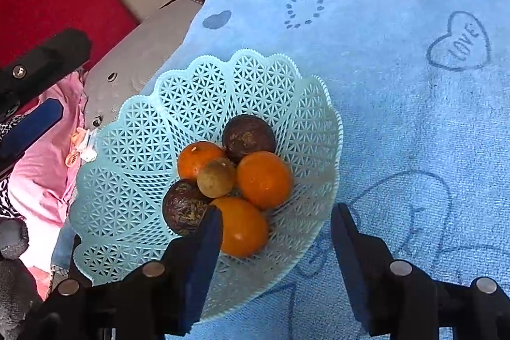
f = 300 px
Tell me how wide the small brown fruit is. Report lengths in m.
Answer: 0.03 m.
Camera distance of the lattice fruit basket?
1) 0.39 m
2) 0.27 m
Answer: 2) 0.27 m
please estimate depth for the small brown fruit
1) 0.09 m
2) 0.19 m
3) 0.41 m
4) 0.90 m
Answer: 2) 0.19 m
